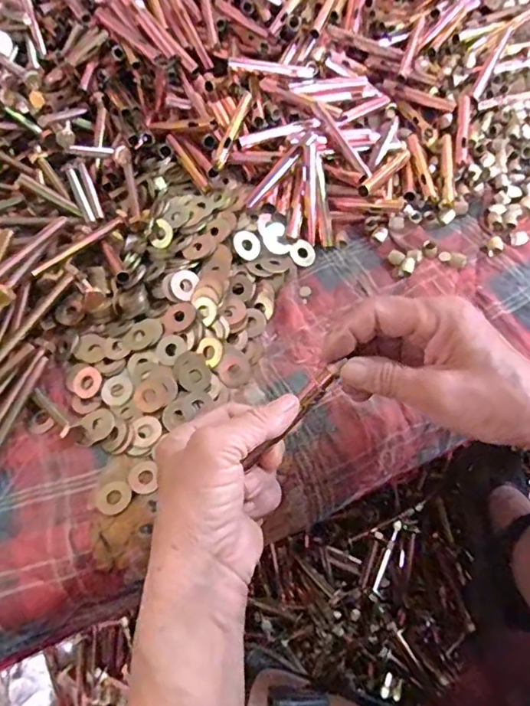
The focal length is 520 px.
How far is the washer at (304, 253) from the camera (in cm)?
45.6
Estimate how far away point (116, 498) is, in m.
0.362
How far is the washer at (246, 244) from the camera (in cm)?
44.2
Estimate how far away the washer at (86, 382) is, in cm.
41.4
